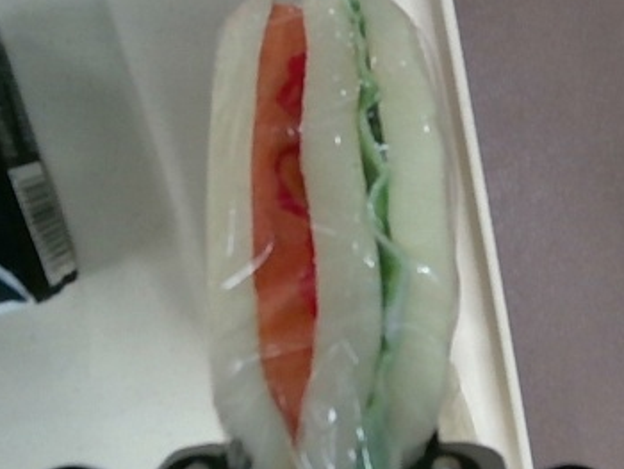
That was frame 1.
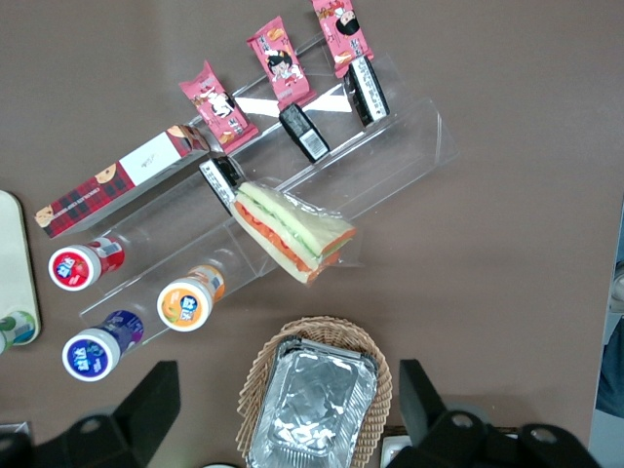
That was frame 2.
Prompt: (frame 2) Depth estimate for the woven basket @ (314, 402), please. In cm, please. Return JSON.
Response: {"value_cm": 59.7}

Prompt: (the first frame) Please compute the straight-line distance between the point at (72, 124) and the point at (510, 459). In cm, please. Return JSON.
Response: {"value_cm": 17.1}

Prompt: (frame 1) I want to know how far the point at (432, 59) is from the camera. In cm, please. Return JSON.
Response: {"value_cm": 19.6}

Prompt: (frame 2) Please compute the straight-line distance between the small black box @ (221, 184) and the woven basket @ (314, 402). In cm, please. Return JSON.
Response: {"value_cm": 37.3}

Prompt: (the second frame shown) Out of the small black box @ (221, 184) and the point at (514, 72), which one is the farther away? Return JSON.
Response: {"value": "point at (514, 72)"}

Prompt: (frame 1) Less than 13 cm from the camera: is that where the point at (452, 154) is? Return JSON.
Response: {"value": false}

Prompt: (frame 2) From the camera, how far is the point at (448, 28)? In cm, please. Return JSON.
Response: {"value_cm": 56.4}

